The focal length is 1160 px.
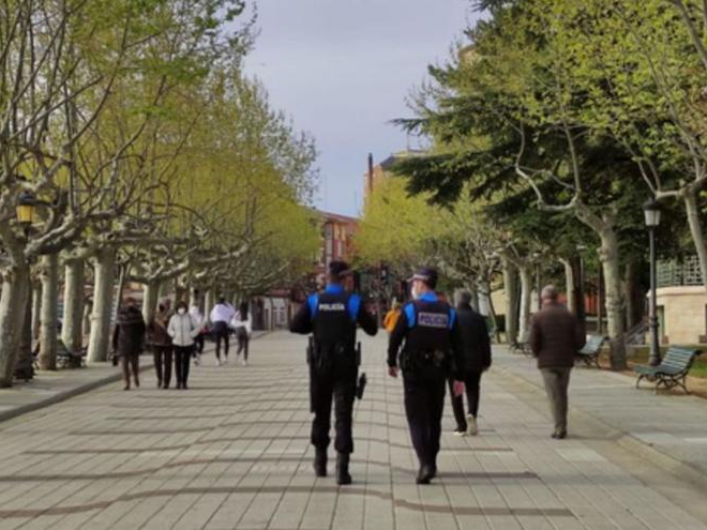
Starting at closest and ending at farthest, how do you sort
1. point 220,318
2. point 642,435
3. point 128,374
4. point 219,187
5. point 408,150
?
point 642,435 < point 128,374 < point 220,318 < point 219,187 < point 408,150

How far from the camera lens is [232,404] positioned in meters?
19.8

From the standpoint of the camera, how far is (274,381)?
2603 cm

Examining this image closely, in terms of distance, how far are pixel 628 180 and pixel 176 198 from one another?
60.8ft

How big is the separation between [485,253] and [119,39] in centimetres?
2823

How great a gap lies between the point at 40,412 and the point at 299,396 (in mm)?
4718

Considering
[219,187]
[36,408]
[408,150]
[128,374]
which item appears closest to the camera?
[36,408]

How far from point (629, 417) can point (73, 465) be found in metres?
8.13

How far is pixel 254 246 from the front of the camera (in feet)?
211

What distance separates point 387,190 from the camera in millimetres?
61932

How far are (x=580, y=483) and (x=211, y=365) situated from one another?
81.3ft

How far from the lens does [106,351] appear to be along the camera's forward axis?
34695 millimetres

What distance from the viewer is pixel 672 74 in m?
18.7

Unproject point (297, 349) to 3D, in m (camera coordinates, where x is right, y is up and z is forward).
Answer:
(-2.34, -3.53, 48.41)

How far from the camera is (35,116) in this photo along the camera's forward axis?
18316 millimetres

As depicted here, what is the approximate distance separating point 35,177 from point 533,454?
1797 centimetres

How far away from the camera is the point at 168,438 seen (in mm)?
14481

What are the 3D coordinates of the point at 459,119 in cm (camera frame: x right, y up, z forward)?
(274, 379, 3027)

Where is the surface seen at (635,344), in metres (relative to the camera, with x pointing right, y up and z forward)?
(12.07, -3.39, 49.84)

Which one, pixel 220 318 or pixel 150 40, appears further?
pixel 220 318

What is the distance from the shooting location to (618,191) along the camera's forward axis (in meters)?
30.6

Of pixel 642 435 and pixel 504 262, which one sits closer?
pixel 642 435

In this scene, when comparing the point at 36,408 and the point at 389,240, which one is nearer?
the point at 36,408
